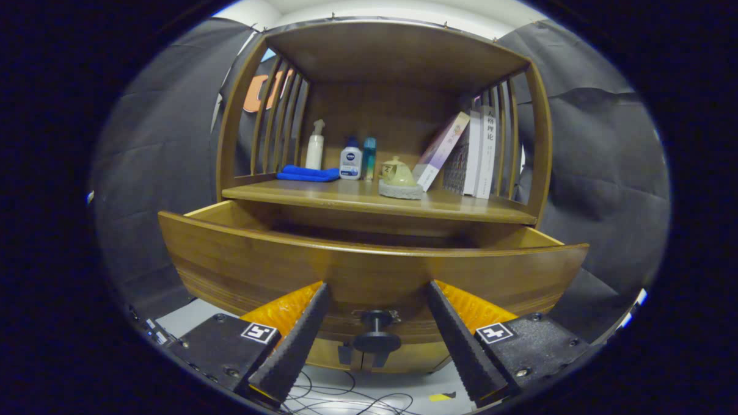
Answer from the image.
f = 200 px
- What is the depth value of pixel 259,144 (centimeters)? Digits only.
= 34.2
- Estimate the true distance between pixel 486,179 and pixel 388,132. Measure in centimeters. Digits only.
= 32.1
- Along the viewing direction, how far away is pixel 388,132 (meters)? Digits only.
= 0.548
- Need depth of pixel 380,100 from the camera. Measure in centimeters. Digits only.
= 52.0
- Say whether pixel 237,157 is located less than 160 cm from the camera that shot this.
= Yes.
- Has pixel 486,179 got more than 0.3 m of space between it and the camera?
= Yes.
